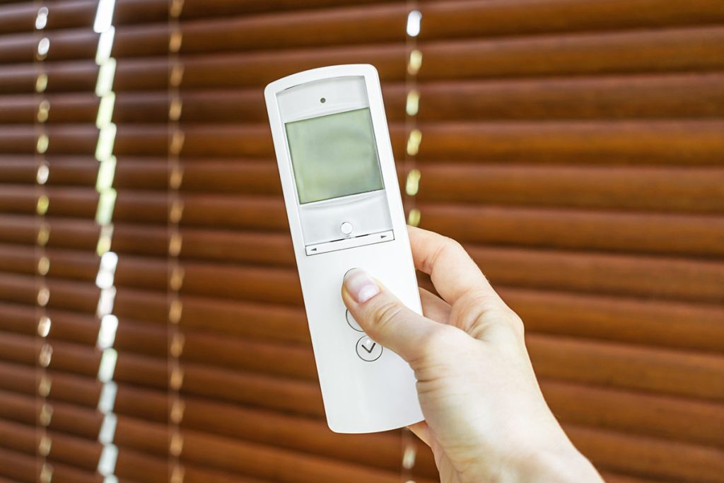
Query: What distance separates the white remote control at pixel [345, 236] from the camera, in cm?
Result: 33.8 cm
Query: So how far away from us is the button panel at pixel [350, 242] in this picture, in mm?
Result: 336 mm
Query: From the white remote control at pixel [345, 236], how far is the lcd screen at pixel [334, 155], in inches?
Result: 1.4 in
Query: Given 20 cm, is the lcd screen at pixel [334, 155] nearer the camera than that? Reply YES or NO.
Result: NO
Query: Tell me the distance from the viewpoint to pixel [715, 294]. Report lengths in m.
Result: 0.384 m
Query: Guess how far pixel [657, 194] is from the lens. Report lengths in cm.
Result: 39.1 cm
